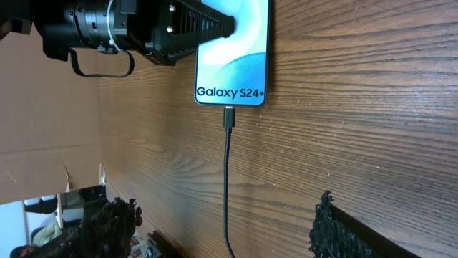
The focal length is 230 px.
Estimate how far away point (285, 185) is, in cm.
25.9
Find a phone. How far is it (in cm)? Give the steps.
Location: (231, 67)
Edge pixels: (198, 50), (267, 53)
Size in pixels = √((267 - 198)² + (53 - 50)²) = 69 px
True size ≈ 7.2 cm
Depth = focal length · true size / size in pixels = 230 · 7.2 / 69 = 24.0 cm
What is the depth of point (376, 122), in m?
0.19
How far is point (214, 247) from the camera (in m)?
0.37
